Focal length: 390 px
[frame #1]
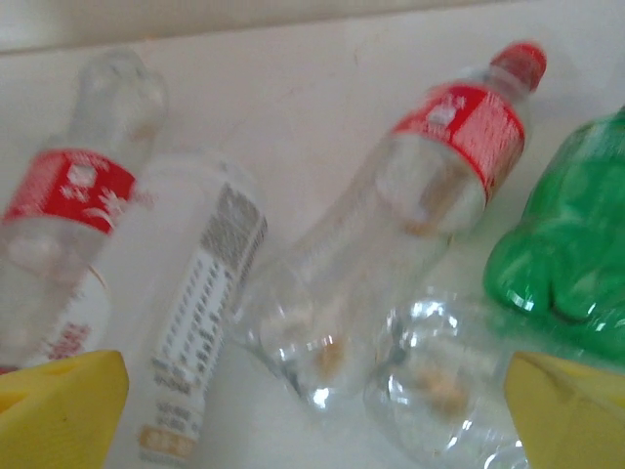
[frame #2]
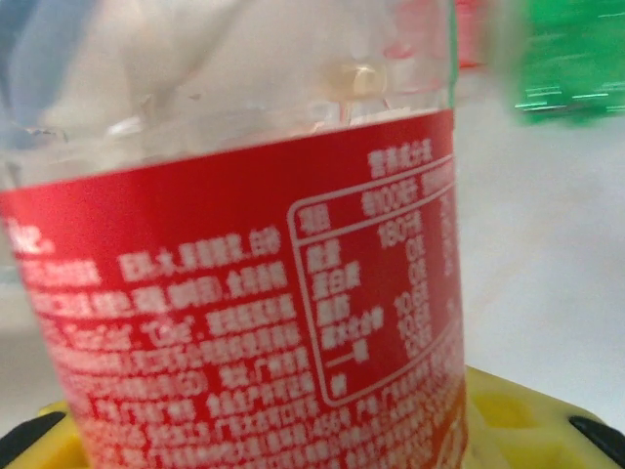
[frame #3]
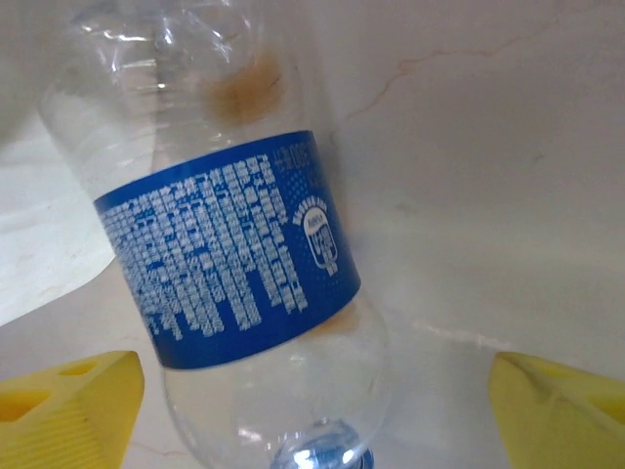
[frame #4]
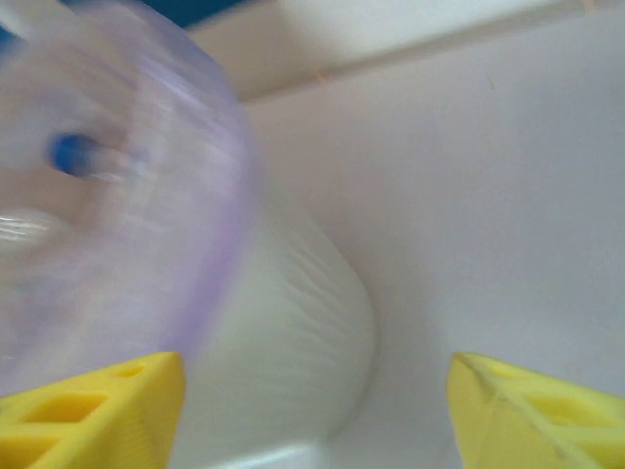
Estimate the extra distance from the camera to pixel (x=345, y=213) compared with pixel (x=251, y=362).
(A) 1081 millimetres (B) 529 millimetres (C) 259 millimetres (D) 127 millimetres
C
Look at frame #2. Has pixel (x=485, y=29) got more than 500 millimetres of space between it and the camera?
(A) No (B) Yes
A
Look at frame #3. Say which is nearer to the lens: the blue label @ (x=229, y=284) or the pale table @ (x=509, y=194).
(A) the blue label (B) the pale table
A
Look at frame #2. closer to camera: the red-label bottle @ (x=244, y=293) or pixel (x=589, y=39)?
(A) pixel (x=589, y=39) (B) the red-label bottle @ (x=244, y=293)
B
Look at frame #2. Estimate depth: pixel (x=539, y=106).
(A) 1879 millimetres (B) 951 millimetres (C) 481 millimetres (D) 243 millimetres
D
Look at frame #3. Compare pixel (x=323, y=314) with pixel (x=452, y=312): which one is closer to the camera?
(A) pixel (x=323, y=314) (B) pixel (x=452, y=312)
A
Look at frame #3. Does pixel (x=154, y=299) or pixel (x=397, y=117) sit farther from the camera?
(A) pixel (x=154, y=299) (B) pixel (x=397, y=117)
B
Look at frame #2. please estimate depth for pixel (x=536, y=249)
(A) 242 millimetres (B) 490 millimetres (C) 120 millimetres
A
